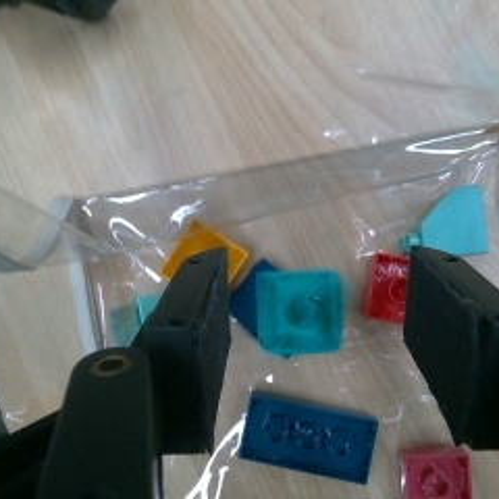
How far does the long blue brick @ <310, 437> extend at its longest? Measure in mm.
63
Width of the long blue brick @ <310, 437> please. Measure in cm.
3.5
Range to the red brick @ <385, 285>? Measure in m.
0.217
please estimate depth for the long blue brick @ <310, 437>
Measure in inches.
8.8
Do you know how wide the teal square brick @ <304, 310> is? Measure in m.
0.041
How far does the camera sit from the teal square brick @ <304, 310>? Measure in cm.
21.4
